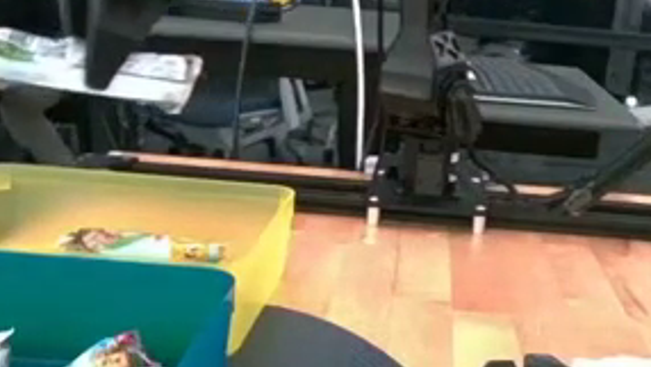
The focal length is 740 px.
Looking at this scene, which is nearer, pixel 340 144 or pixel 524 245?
pixel 524 245

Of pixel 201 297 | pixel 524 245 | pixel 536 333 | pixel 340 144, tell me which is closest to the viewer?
pixel 201 297

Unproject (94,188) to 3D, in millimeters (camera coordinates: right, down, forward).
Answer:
(-189, 6, 648)

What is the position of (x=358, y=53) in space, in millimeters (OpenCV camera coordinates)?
(50, -178, 1051)

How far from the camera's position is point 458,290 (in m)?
0.585

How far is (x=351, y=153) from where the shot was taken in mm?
1055

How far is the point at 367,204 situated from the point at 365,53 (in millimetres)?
351

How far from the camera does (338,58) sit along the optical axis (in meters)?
1.065

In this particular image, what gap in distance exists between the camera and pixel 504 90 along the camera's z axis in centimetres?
116.8

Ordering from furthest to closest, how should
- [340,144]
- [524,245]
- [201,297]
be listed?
[340,144] → [524,245] → [201,297]

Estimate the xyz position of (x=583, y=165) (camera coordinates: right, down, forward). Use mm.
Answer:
(383, -28, 1059)

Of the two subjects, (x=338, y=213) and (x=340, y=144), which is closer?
(x=338, y=213)

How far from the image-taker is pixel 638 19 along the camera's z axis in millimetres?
3674

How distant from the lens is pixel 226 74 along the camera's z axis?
1.107 meters

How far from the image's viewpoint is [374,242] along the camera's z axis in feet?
2.248

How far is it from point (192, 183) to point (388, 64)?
0.734 ft

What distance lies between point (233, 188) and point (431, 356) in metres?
0.233

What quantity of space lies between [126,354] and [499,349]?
0.794 feet

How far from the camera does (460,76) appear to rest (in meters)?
0.726

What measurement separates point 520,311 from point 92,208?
36.5 centimetres

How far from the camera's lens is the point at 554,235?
28.60 inches

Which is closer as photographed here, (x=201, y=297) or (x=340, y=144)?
(x=201, y=297)

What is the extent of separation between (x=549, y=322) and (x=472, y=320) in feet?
0.196
